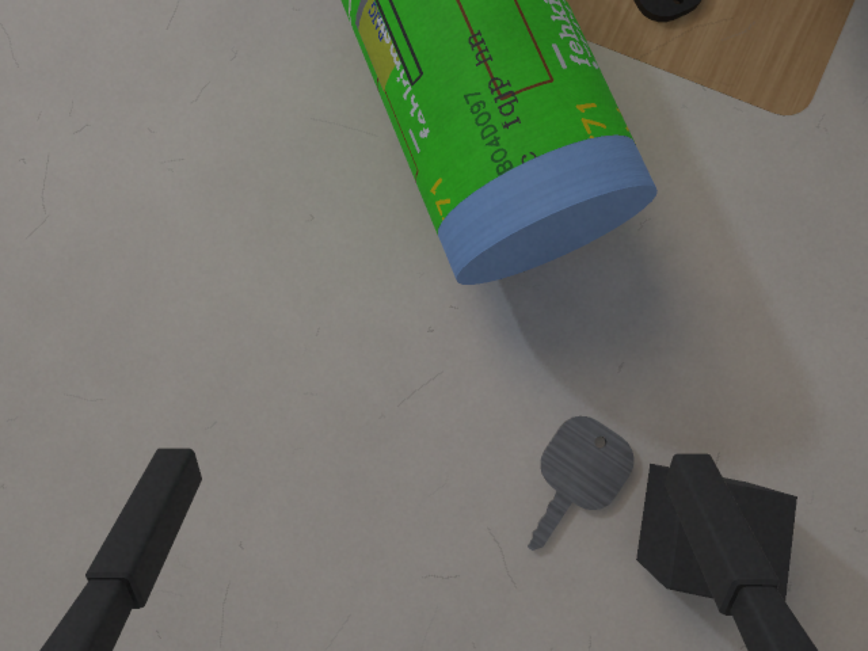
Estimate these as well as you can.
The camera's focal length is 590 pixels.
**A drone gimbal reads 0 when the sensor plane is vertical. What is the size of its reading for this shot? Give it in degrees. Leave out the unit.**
82

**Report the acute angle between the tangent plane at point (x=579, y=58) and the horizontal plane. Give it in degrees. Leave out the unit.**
41

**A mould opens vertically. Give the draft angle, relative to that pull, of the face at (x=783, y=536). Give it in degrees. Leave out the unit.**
89

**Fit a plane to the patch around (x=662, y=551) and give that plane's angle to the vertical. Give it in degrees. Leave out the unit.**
0

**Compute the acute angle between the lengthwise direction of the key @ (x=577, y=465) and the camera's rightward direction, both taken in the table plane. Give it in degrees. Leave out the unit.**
55

